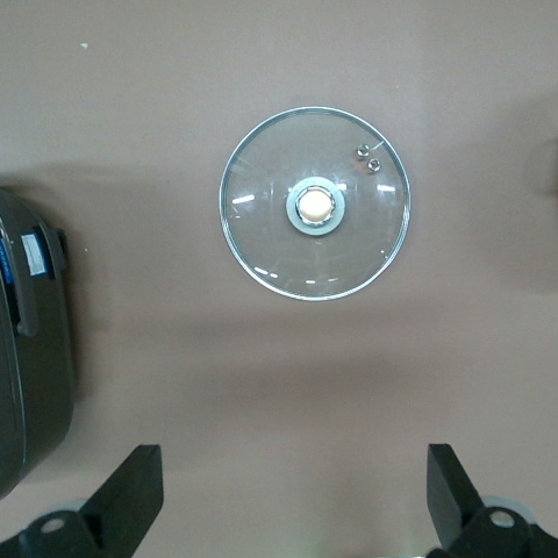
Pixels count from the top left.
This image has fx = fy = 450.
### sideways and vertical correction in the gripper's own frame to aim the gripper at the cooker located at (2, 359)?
30.0 cm to the left and 3.4 cm down

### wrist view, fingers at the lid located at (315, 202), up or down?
up

